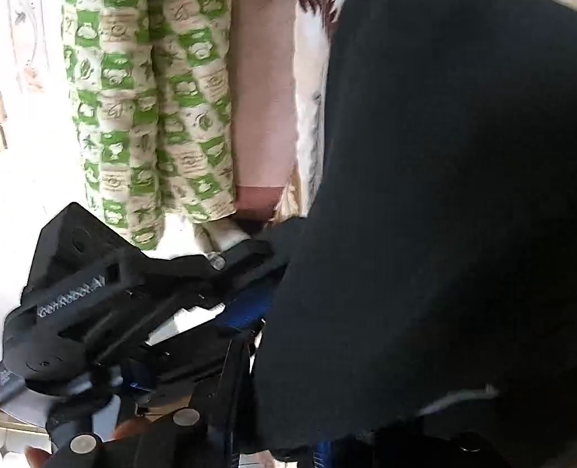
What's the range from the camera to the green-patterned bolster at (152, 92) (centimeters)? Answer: Approximately 33.6 cm
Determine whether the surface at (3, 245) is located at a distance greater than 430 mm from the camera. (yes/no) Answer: Yes
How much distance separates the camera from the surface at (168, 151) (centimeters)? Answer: Approximately 41.5 cm
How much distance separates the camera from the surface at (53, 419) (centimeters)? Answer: Approximately 12.2 cm
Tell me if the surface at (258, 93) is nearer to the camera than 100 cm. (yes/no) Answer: Yes
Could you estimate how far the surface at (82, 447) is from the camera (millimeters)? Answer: Approximately 55 mm
